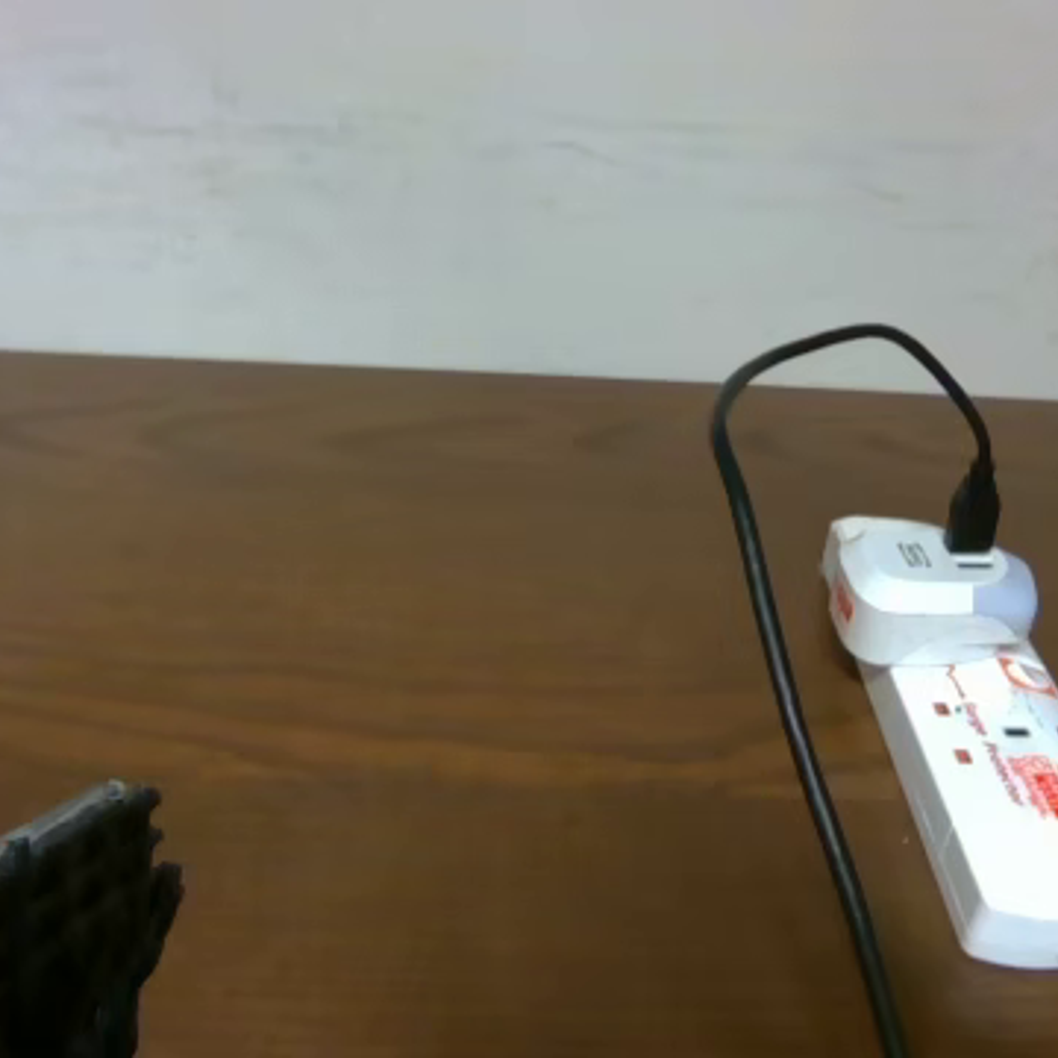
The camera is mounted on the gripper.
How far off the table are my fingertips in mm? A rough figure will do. 164
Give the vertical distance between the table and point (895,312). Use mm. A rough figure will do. 51
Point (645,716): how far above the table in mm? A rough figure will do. 0
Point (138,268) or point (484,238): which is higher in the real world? point (484,238)
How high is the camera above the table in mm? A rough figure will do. 243
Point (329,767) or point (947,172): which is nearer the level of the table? point (329,767)
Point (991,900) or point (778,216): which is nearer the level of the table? point (991,900)
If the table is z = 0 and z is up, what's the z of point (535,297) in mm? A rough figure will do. 51
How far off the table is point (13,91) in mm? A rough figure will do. 160
